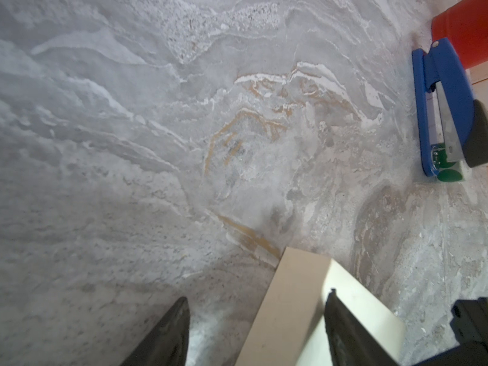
the move, not forward, that aims the claw at the blue stapler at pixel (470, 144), in metres?
0.236 to the right and 0.026 up
How far ahead of your fingertips is the blue stapler, counting only the way the gripper faces, in metres?
0.159
